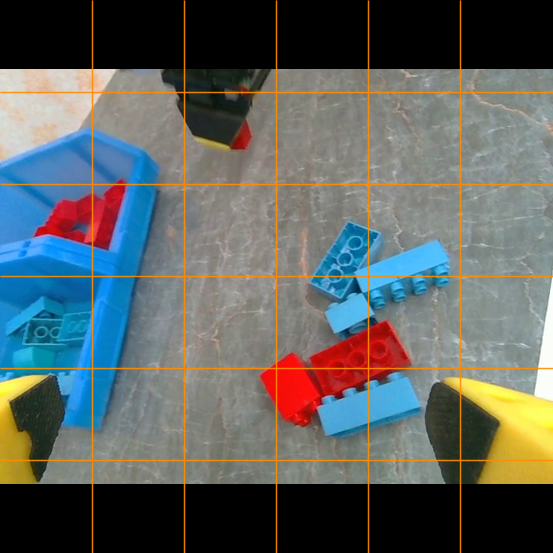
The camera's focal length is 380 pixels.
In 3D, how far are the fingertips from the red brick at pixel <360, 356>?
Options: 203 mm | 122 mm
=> 203 mm
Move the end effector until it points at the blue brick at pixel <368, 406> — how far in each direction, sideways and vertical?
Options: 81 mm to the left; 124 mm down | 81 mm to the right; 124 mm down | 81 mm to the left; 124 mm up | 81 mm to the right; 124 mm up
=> 81 mm to the right; 124 mm down
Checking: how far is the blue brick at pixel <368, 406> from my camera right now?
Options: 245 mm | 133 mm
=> 245 mm
